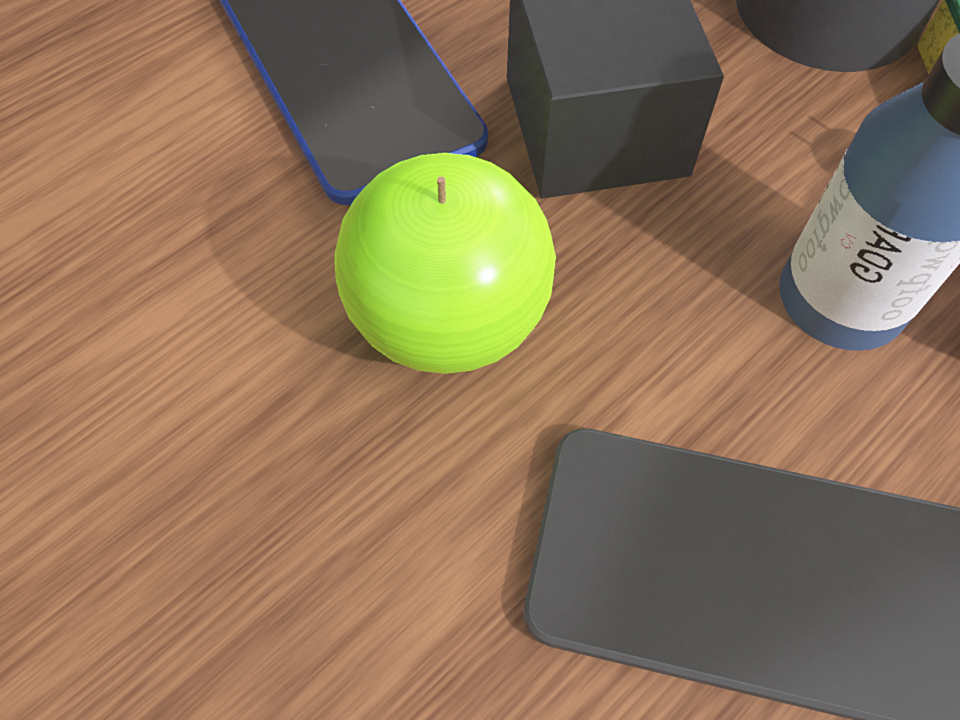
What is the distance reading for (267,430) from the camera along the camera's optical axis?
0.317m

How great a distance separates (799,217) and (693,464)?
12.6 centimetres

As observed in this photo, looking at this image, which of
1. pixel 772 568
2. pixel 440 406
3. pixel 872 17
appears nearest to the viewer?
pixel 772 568

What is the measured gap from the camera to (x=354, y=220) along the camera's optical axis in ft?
0.946

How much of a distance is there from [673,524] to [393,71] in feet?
0.752

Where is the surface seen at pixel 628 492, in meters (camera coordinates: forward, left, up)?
(0.298, -0.050, -0.044)

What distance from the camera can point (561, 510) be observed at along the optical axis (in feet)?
0.968

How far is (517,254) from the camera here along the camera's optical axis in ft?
0.920

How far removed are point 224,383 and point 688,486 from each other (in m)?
0.170

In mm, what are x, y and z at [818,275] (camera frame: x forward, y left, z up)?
(314, -120, 30)

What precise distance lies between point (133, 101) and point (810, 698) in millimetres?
355

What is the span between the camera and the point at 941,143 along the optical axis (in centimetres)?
25.4

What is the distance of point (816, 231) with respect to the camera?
0.309 meters

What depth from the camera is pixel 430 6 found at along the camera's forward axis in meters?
0.422

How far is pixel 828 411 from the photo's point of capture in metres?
0.322

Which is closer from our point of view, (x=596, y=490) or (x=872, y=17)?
(x=596, y=490)

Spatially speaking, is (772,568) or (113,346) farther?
(113,346)

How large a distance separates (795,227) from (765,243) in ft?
0.051

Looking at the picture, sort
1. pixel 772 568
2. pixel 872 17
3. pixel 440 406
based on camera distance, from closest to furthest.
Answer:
pixel 772 568 → pixel 440 406 → pixel 872 17

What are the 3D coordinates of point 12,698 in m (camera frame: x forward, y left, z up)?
(0.274, 0.144, -0.104)

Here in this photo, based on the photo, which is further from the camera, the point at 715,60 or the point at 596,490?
the point at 715,60

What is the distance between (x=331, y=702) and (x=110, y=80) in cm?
28.8

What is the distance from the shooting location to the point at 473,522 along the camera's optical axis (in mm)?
301
